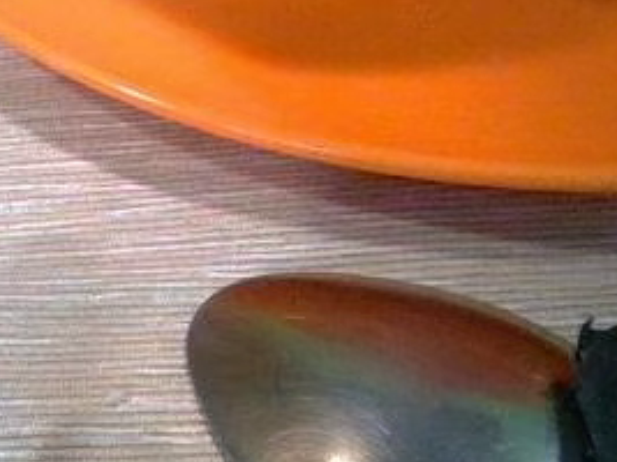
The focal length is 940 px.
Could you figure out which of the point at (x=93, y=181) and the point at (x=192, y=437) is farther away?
point at (x=93, y=181)
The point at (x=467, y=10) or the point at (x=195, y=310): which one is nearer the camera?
point at (x=195, y=310)
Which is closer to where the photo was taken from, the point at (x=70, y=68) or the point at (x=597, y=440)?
point at (x=597, y=440)
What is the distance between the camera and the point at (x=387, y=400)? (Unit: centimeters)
10.8
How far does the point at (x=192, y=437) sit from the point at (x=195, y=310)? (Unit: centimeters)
1.9
